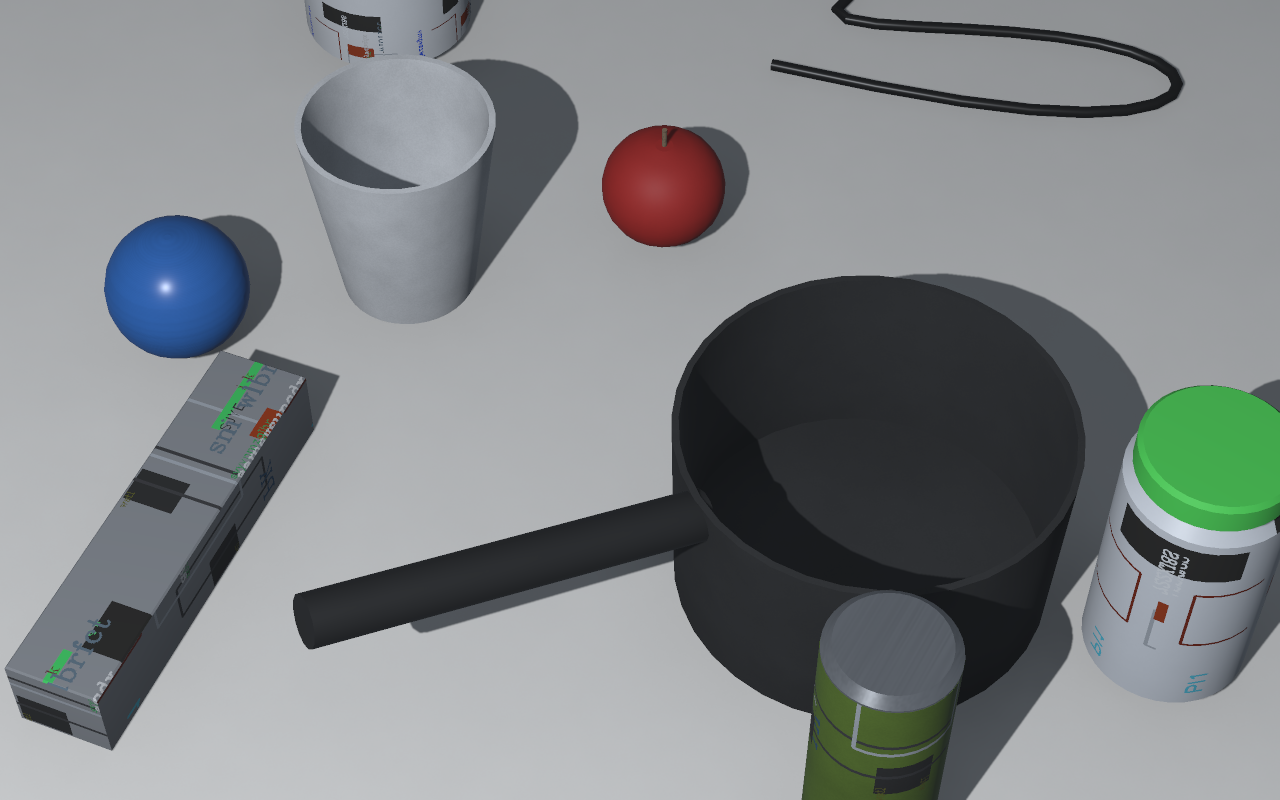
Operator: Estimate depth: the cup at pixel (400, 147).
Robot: 45.3 inches, roughly.
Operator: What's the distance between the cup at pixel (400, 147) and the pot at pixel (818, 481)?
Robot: It comes to 10.3 inches.
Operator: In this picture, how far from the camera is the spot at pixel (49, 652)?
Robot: Looks like 38.5 inches.
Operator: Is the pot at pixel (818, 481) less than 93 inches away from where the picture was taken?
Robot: yes
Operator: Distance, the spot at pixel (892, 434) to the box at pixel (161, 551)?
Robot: Roughly 13.1 inches.
